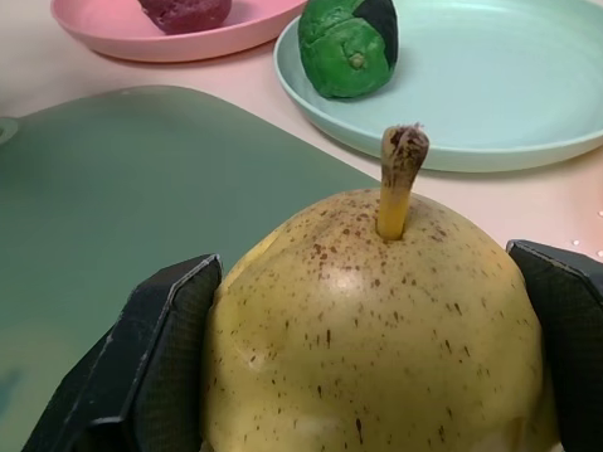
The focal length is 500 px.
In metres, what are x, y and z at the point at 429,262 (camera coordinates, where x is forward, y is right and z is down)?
(0.073, 0.019, 0.005)

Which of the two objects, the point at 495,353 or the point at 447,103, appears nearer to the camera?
the point at 495,353

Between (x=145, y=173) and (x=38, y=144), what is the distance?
6.7 cm

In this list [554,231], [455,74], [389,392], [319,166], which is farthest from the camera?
[455,74]

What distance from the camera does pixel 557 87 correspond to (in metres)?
0.257

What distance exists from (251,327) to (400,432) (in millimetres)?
26

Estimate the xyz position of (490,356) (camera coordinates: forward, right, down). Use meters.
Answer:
(0.068, 0.026, 0.018)

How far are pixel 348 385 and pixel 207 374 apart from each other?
0.025 meters

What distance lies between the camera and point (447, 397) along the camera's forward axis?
64 mm

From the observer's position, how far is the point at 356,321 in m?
0.068

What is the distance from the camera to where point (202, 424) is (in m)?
0.078

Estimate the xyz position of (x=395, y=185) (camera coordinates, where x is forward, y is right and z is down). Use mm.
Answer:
(70, 13, -6)

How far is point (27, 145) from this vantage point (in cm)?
25.1

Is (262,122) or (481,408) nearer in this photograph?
(481,408)

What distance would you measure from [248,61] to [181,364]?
10.46 inches

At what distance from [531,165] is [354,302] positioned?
16.9 cm

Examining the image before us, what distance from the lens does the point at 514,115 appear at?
243mm

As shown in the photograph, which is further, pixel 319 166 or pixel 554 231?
pixel 319 166

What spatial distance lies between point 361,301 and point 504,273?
26 mm

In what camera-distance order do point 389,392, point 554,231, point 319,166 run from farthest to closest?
1. point 319,166
2. point 554,231
3. point 389,392

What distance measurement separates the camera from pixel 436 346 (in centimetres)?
6.6

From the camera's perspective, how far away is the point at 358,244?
0.075 metres

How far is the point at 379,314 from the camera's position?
0.068m
